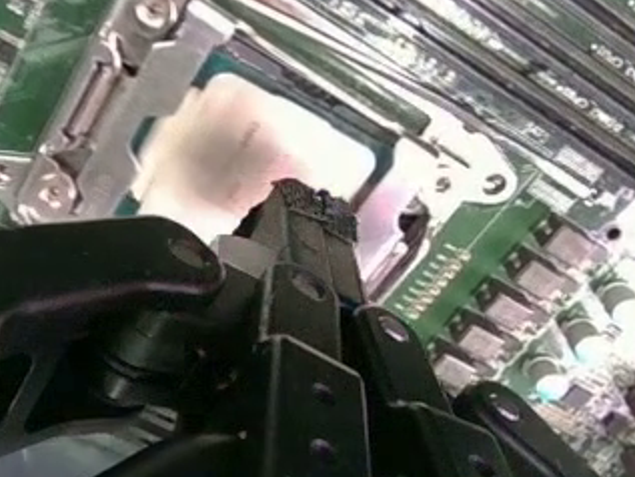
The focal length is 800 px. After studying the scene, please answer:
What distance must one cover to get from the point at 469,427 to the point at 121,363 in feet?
0.151

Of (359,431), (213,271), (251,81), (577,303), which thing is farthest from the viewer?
(577,303)

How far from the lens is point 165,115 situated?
0.160 metres

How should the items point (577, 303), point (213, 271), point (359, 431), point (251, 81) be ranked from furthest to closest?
point (577, 303) > point (251, 81) > point (213, 271) > point (359, 431)

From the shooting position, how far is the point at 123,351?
0.338 ft

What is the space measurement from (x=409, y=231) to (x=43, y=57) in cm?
8.8

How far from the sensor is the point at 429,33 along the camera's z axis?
161mm

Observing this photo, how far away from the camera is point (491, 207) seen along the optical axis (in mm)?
183

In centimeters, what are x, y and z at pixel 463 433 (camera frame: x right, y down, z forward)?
(1.8, 2.4, 10.0)

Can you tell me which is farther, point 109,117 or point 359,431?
point 109,117

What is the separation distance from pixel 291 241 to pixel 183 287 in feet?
0.125

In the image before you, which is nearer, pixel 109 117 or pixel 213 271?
pixel 213 271

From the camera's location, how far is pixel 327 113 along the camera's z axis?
0.537ft

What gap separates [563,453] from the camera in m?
0.115

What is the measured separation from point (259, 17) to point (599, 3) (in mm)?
65

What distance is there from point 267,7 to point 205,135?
0.028 metres

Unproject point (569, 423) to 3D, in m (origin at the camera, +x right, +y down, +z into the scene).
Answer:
(0.067, 0.050, 0.217)

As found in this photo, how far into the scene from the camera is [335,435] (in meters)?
0.085

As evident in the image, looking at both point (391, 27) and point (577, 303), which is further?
point (577, 303)

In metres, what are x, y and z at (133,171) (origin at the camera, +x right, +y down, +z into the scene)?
(-0.039, -0.014, 0.166)

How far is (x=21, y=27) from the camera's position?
0.514ft

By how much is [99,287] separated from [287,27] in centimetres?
8.3

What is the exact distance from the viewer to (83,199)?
6.68 inches
